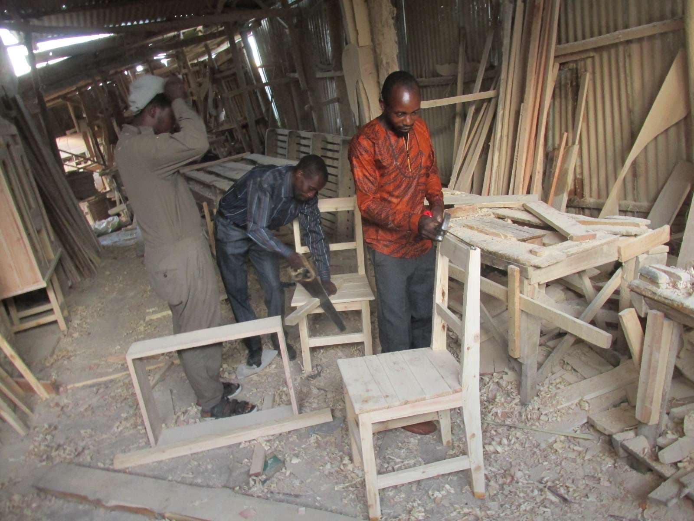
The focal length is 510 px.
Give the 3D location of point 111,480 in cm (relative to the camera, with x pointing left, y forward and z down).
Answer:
(133, 288, 124)

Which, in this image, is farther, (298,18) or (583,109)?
(298,18)

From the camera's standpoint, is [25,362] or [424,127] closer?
[424,127]

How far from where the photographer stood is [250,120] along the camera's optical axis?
33.6 feet

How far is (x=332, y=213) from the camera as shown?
634cm

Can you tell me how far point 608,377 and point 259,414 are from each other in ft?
6.91

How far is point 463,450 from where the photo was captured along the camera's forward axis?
2.81 meters

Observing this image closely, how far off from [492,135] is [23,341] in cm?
485

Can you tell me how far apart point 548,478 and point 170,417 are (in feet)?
7.76

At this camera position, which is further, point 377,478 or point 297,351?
point 297,351

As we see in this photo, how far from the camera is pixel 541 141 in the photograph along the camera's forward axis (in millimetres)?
4262

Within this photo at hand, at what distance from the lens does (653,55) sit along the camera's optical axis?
3617mm

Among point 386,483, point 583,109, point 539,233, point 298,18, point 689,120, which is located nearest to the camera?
point 386,483

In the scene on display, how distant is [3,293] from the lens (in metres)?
4.50

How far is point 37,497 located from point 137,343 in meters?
0.99

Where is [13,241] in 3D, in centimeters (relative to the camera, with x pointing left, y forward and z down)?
(292, 447, -17)

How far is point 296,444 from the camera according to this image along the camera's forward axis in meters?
3.01

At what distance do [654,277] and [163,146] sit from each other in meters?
2.41

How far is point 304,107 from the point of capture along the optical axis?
882 centimetres

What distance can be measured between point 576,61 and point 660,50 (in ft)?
2.22

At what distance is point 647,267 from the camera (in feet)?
7.45

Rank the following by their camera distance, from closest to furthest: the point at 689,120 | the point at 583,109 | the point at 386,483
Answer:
the point at 386,483 → the point at 689,120 → the point at 583,109

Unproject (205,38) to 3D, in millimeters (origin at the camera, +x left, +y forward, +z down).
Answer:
(2629, 9461, -4110)
